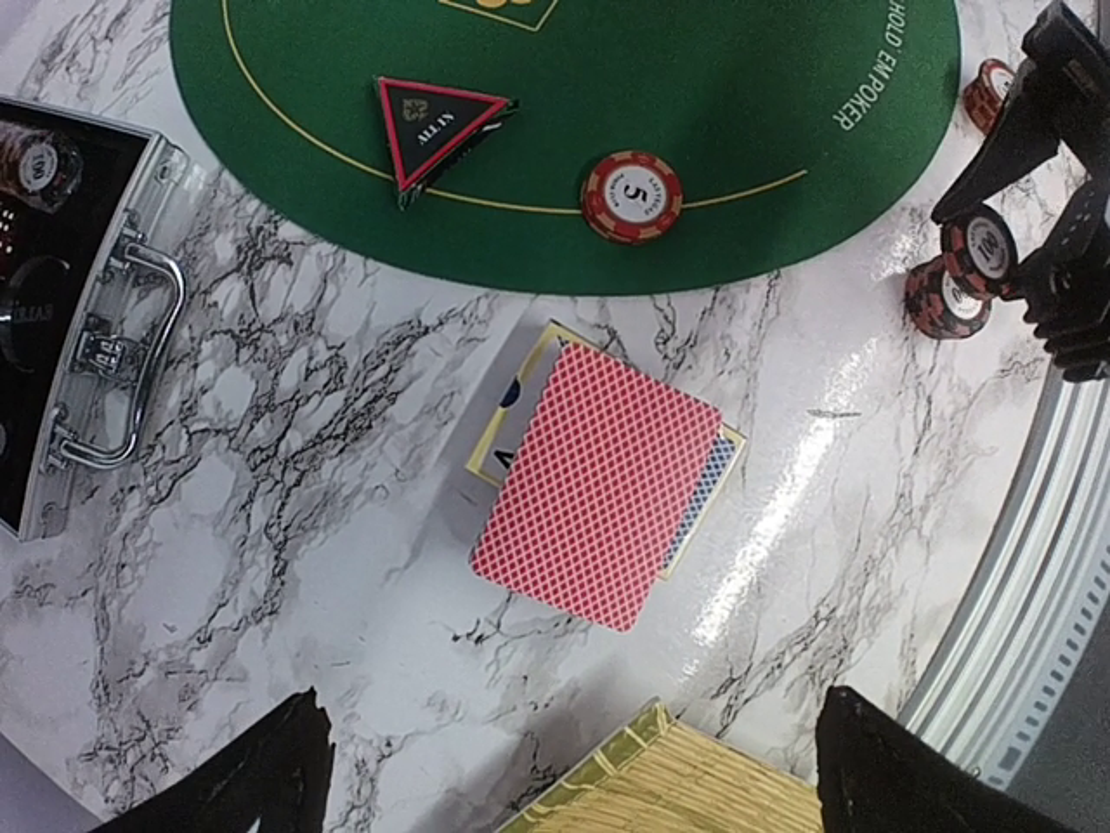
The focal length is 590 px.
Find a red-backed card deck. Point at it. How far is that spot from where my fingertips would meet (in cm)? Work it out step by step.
Where the fingertips would meet: pixel (571, 733), depth ≈ 9.3 cm
Red-backed card deck: pixel (614, 450), depth ≈ 20.3 cm
Ahead = object depth - fingertip depth = 20.3 - 9.3 = 11.0 cm
Right of the fingertips ≈ 1.6 cm
Down from the fingertips ≈ -4.6 cm
Straight-line distance = sqrt(ahead^2 + right^2 + down^2) = sqrt(11.0^2 + 1.6^2 + (-4.6)^2) = 12.0 cm
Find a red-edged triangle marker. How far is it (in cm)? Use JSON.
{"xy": [434, 122], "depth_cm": 22.3}
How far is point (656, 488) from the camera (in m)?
0.204
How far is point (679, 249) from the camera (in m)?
0.239
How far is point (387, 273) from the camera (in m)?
0.235
